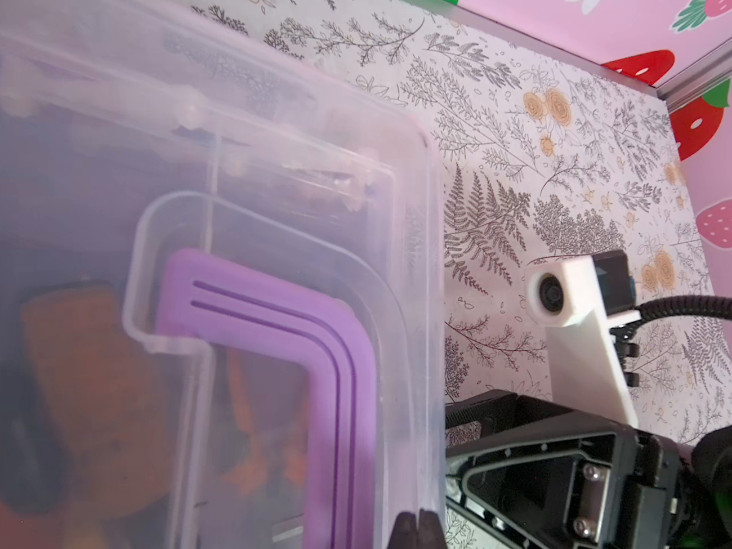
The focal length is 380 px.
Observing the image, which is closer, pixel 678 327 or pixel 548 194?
pixel 548 194

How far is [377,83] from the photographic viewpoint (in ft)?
0.969

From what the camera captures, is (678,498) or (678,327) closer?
(678,498)

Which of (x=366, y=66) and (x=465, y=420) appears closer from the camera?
(x=465, y=420)

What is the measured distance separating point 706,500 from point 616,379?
87 mm

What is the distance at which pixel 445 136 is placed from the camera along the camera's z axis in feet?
1.021

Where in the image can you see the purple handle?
(338, 406)

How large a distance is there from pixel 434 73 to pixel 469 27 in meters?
0.075

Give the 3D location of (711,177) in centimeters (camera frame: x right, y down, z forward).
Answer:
(51.3, -13.5, 51.0)

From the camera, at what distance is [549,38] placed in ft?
1.437

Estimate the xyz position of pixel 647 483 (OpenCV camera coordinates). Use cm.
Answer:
(11.7, 8.1, 13.5)

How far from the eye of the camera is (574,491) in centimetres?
14.2

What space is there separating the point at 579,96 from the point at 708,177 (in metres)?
0.292

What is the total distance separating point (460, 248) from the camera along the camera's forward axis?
28.9 centimetres

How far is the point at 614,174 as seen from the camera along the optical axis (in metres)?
0.409

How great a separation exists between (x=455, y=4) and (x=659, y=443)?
0.398 meters

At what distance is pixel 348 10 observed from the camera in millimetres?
302

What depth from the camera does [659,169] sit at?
45.8 centimetres
